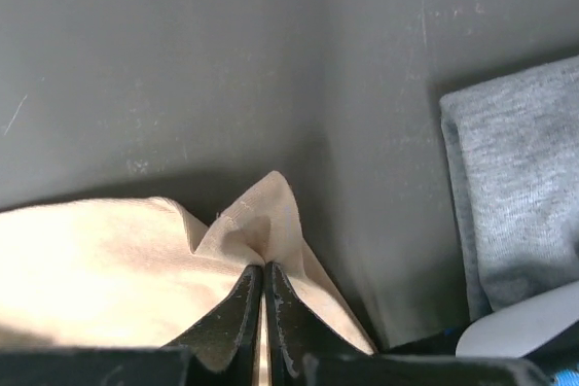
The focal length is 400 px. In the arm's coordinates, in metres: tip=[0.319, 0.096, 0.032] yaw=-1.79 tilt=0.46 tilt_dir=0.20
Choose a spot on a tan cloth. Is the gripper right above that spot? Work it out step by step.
Tan cloth: at (95, 272)
Going straight down, the gripper lands at: (271, 253)
Offset right in the picture: about -0.088 m
Offset up in the picture: about -0.026 m
Picture right, in the arm's axes = (cos(yaw), sin(yaw)) = (cos(-1.79), sin(-1.79)) = (-0.217, -0.976)
Picture up, in the arm's axes = (-sin(yaw), cos(yaw)) = (0.976, -0.217)
Move = offset right * picture right + offset up * picture up = -0.088 * (-0.217, -0.976) + (-0.026) * (0.976, -0.217) = (-0.006, 0.092) m
New position = tip + move = (0.319, 0.096) + (-0.006, 0.092) = (0.313, 0.188) m
Distance to move = sqrt((-0.006)^2 + 0.092^2) = 0.092 m
Lined up (within 0.02 m)? 0.092 >= 0.02, so no
